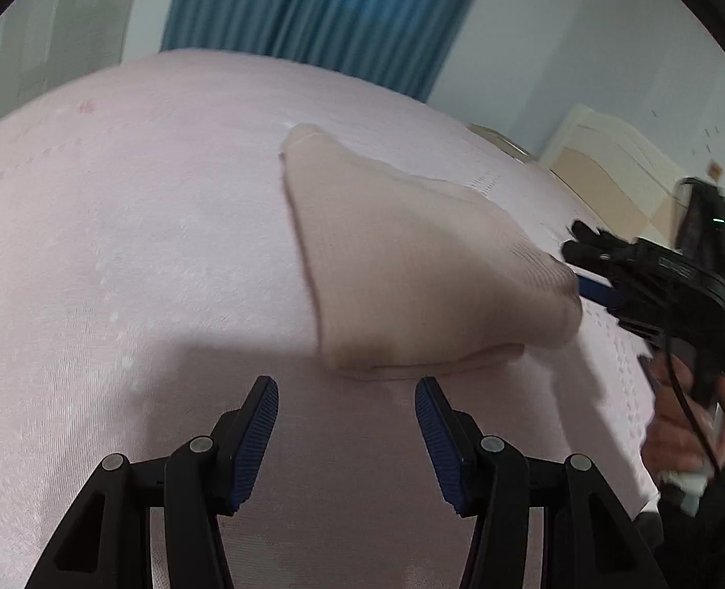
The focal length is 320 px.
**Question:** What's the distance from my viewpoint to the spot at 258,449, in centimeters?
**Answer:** ~8.3 centimeters.

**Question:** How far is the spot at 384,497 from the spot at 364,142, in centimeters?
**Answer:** ~51.3 centimeters.

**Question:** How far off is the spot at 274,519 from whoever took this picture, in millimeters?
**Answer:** ~107 millimeters.

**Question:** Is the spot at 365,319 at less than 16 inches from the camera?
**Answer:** Yes.

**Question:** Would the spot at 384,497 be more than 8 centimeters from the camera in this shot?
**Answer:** Yes.

